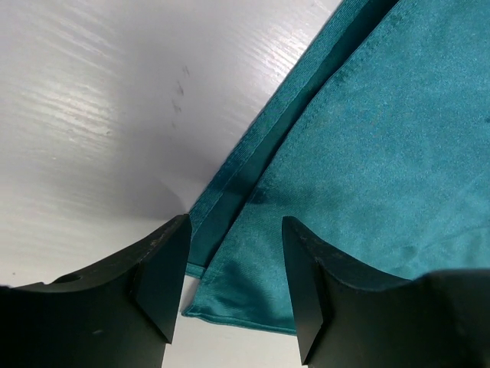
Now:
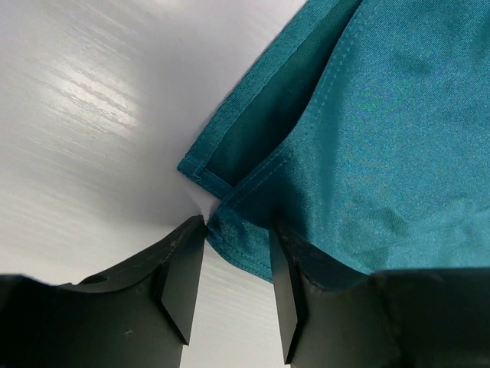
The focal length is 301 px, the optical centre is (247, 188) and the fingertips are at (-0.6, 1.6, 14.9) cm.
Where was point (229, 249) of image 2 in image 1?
[210, 310]
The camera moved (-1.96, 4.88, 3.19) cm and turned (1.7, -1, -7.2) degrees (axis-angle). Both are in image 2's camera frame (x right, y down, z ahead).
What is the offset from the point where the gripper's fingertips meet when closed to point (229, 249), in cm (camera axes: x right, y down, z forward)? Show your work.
Match in image 1: (210, 310)
Lens distortion: small
With the camera's turn undone = (210, 310) rotated by (-1.7, 1, 7.2) degrees = (199, 315)
Parallax in y = 315 - 249 = 66 px
Pixels from centre = 315 - 188 = 127 px
Depth = (focal length * move down - pixels from centre * move ahead) / parallax = (301 * 4.88 - 127 * 3.19) / 66 = (1468.88 - 405.13) / 66 = 1063.75 / 66 = 16.1 cm
Right of the camera = (x - centre x) * depth / focal length = (229 - 247) * 16.1 / 301 = -1.0 cm
Down from the camera = (y - centre y) * depth / focal length = (249 - 188) * 16.1 / 301 = 3.3 cm
From the fingertips = (right, down, depth) - fingertips = (-1.0, 3.3, 16.1) - (-0.6, 1.6, 14.9) = (-0.4, 1.7, 1.2) cm
Between the fingers? no
